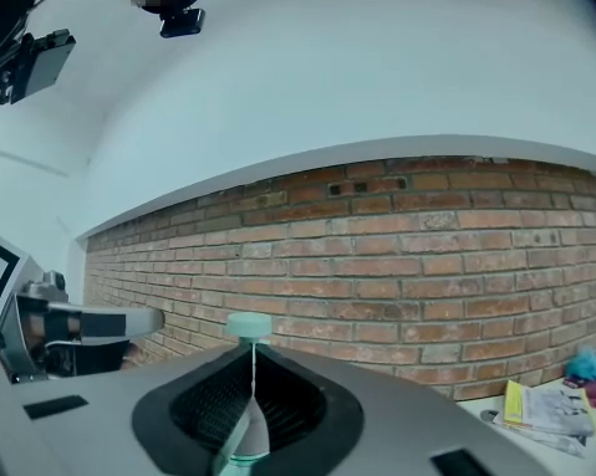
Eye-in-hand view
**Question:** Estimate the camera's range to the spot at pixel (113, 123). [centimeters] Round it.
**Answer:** about 118 cm

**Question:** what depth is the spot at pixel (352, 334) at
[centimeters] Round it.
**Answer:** about 47 cm

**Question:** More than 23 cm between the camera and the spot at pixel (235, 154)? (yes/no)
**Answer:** yes

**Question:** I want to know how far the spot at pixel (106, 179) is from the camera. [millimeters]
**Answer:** about 909 mm

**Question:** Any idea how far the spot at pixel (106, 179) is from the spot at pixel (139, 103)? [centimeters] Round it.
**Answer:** about 68 cm

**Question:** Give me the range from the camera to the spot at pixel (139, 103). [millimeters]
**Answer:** about 989 mm

